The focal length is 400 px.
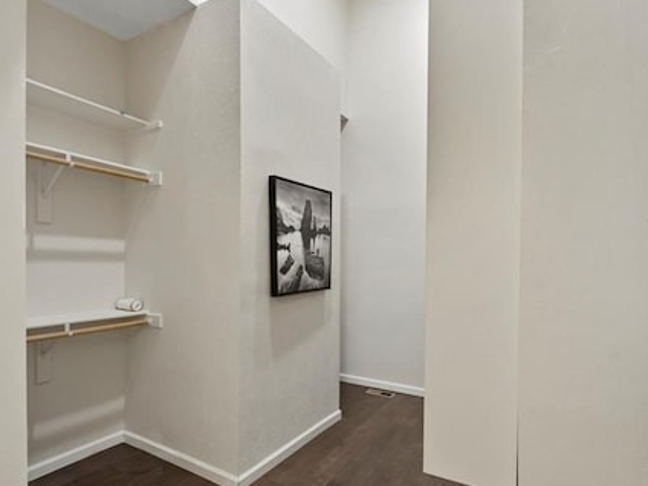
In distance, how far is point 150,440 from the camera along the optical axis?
246cm

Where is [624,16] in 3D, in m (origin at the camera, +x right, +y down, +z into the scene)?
(0.77, -0.59, 1.16)

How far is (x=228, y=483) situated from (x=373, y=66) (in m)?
3.84

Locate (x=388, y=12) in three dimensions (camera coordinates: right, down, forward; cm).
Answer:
(61, -224, 412)

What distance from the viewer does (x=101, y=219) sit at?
2.51 m

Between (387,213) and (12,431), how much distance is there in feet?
11.0

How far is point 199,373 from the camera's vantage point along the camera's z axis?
228cm

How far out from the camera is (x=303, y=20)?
3593 millimetres

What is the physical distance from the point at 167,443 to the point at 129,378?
0.53 meters

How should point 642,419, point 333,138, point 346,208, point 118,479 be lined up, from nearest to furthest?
point 642,419 → point 118,479 → point 333,138 → point 346,208

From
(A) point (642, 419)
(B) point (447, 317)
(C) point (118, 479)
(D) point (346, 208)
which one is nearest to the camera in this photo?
(A) point (642, 419)

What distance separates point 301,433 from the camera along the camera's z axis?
265 centimetres

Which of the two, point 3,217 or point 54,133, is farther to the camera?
point 54,133

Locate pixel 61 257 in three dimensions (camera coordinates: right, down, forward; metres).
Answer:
(-1.58, 0.09, 2.27)

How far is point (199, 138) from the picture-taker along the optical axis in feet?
7.66

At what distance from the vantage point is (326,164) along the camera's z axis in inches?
120

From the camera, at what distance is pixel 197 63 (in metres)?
2.38

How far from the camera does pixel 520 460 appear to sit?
1.21 metres

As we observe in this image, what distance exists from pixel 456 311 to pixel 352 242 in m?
2.50

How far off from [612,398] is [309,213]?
195 cm

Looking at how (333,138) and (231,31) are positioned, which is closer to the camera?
(231,31)

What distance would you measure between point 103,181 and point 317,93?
62.8 inches
